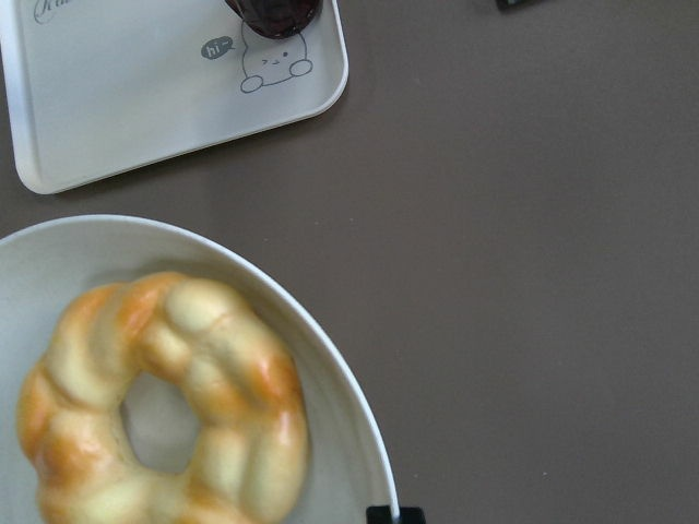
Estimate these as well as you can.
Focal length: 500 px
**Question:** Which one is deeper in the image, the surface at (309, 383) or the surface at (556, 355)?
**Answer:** the surface at (556, 355)

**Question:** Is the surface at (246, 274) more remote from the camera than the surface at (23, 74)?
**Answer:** no

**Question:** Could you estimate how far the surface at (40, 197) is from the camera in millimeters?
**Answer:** 447 mm

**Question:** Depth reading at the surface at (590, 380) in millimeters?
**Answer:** 316 mm

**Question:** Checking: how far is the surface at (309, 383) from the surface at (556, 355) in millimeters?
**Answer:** 199 mm

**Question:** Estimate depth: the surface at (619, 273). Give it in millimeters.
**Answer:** 313 mm

